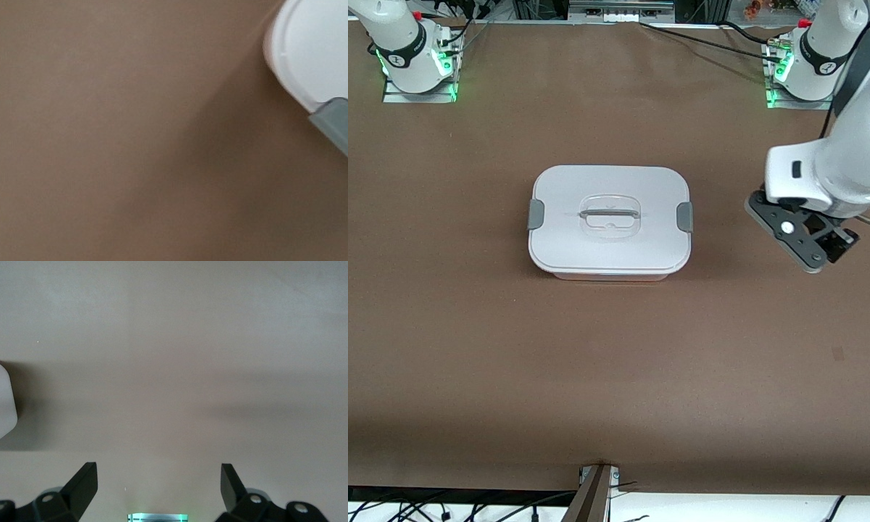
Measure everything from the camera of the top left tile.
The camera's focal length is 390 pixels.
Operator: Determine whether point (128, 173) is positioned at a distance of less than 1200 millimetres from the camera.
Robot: yes
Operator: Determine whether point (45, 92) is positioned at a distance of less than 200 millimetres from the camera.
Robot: no
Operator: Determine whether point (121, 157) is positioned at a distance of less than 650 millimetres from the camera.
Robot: yes
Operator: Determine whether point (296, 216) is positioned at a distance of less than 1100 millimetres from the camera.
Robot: yes
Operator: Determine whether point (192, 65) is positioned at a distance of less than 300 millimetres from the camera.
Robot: no
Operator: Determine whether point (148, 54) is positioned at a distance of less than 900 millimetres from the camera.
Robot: yes
